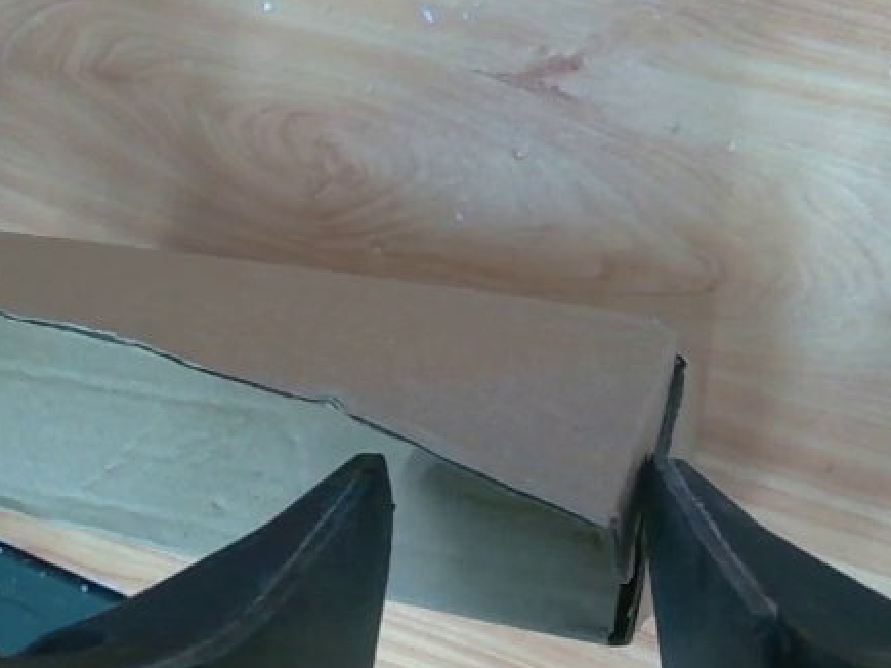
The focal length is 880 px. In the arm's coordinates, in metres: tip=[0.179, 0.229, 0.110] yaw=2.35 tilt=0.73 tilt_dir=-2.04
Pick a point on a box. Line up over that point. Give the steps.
Box: pixel (115, 390)
Where the gripper would land: (493, 474)
Error right in the picture ~ -0.079 m
Error up in the picture ~ 0.012 m
Picture right, in the arm's axes = (cos(yaw), sin(yaw)) = (cos(2.35), sin(2.35)) = (-0.703, 0.711)
Picture up, in the arm's axes = (-sin(yaw), cos(yaw)) = (-0.711, -0.703)
Move = error right * picture right + error up * picture up = -0.079 * (-0.703, 0.711) + 0.012 * (-0.711, -0.703) = (0.047, -0.065) m
Goal = tip + move = (0.179, 0.229) + (0.047, -0.065) = (0.226, 0.164) m
Length of the move = sqrt(0.047**2 + (-0.065)**2) = 0.080 m
Lined up before moving (within 0.02 m)? 0.080 >= 0.02, so no
